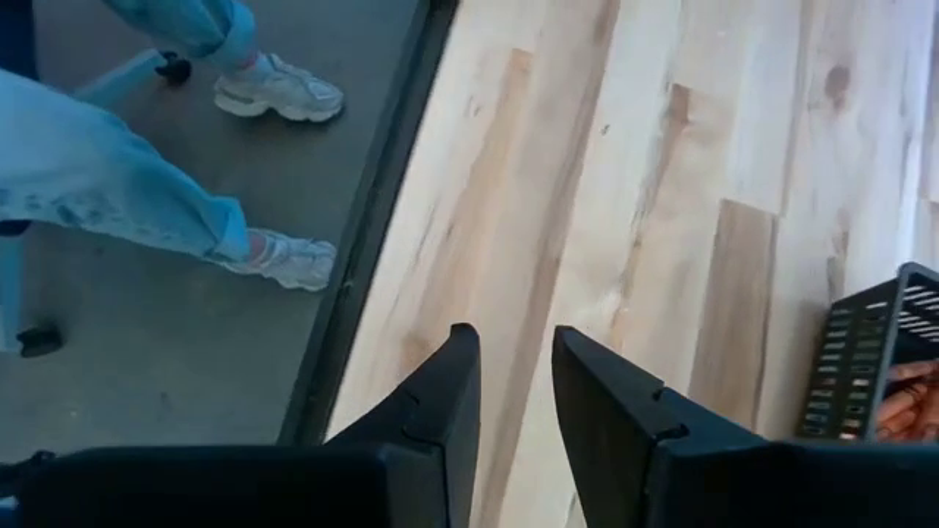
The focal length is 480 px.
Compared with the jaws, the black basket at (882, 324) is off to the right.
Looking down the gripper's axis, the fingertips are behind the black basket by 11.1cm.
